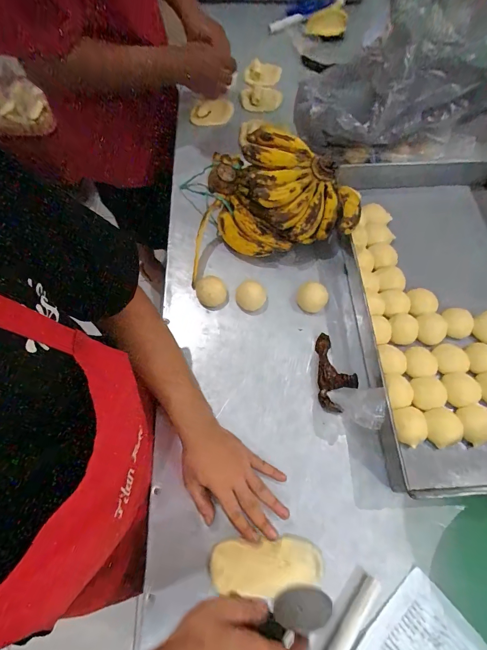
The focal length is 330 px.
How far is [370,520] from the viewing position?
470mm

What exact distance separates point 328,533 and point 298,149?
2.089ft

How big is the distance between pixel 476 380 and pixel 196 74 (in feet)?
2.88

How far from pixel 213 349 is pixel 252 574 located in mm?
324

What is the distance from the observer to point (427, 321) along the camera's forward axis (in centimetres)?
56.8

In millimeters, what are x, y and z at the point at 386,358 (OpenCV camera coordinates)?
(240, 57, 549)

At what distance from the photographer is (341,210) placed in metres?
0.58

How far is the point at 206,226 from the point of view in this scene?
0.64 m

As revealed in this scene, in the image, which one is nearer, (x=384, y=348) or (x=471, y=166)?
(x=384, y=348)

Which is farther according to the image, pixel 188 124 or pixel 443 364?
pixel 188 124

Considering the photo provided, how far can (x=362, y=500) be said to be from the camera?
0.48 metres

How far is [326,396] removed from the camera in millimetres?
512

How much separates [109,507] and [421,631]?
42.6 cm

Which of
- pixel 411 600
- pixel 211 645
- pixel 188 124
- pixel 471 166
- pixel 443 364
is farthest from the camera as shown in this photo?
pixel 188 124

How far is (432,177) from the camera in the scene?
26.40 inches

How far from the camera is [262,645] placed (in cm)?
31.8

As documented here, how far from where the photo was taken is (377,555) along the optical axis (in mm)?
451

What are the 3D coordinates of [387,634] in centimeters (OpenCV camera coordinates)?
(18.4, 39.4, 41.5)

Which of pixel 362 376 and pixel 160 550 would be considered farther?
pixel 362 376

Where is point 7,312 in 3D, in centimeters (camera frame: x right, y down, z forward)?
(-17.2, -0.9, 23.7)

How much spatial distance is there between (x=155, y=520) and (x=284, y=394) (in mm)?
264

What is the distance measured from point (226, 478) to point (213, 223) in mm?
449

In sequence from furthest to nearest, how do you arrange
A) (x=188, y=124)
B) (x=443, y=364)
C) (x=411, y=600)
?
(x=188, y=124) → (x=443, y=364) → (x=411, y=600)
